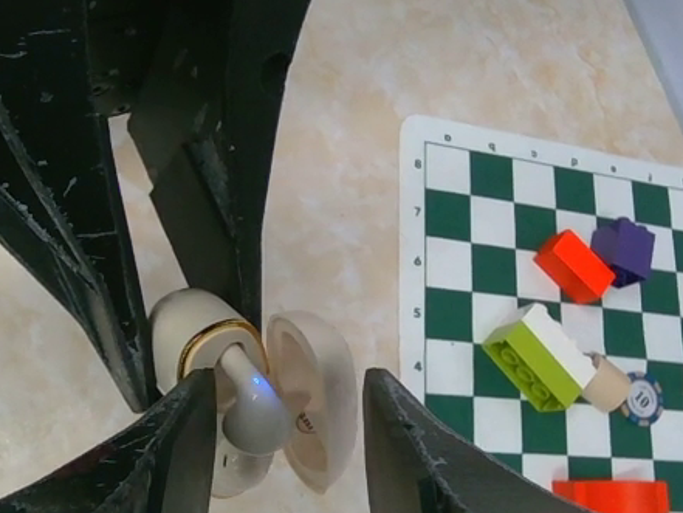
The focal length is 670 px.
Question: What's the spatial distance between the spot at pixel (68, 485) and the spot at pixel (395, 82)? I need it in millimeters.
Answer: Approximately 467 mm

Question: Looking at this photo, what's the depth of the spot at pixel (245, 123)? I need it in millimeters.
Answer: Approximately 147 mm

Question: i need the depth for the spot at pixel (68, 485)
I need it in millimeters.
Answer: Approximately 81 mm

